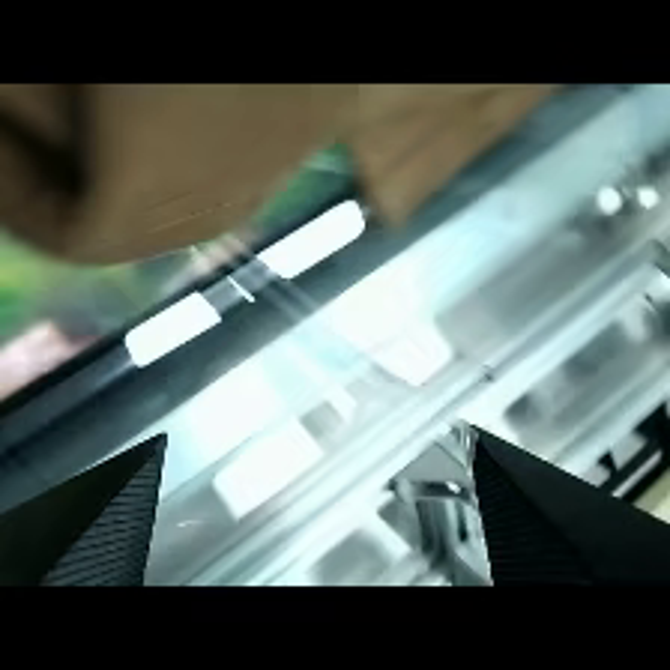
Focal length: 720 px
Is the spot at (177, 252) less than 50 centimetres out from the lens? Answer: yes
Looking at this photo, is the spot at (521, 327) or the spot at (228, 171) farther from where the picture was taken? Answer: spot at (521, 327)
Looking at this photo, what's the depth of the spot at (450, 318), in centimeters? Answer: 34.1
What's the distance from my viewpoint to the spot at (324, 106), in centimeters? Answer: 24.0
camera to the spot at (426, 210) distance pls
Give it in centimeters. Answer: 29.4
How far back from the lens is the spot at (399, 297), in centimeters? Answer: 31.3
